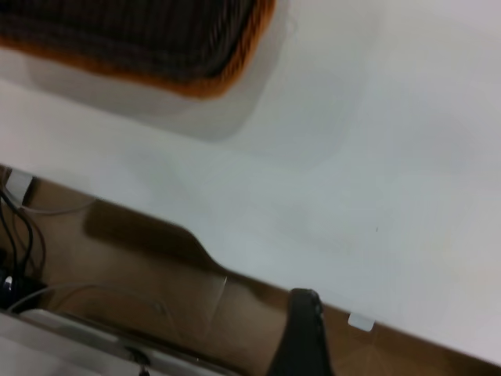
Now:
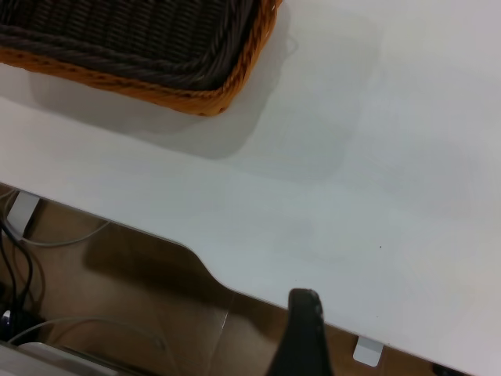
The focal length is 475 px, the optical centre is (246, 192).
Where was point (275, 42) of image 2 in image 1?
[274, 22]
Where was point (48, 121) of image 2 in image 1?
[46, 101]
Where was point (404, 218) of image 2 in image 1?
[399, 202]
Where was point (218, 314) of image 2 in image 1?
[216, 281]
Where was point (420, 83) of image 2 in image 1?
[419, 66]
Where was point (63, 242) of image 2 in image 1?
[62, 210]
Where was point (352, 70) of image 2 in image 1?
[352, 51]
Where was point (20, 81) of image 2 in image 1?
[17, 60]
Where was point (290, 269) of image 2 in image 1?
[286, 252]
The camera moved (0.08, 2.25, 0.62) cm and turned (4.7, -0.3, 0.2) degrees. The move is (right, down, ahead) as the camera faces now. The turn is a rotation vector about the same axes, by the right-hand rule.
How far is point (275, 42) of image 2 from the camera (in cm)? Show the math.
Same point in image 1: (274, 22)
Lens distortion: small
Without the rotation = (274, 22) rotated by (-4.7, 0.3, -0.2) degrees = (275, 65)
Parallax in y = 65 - 42 = 23 px
Pixels from centre = 65 - 192 = -127 px
Depth = (focal length * move down - pixels from centre * move ahead) / parallax = (475 * 2.25 - (-127) * 0.62) / 23 = (1068.75 - (-78.74)) / 23 = 1147.49 / 23 = 49.9 cm
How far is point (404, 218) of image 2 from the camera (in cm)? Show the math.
Same point in image 1: (399, 202)
Lens distortion: small
Without the rotation = (399, 202) rotated by (-4.7, 0.3, -0.2) degrees = (403, 241)
Parallax in y = 241 - 218 = 23 px
Pixels from centre = 241 - 192 = 49 px
Depth = (focal length * move down - pixels from centre * move ahead) / parallax = (475 * 2.25 - 49 * 0.62) / 23 = (1068.75 - 30.38) / 23 = 1038.37 / 23 = 45.1 cm
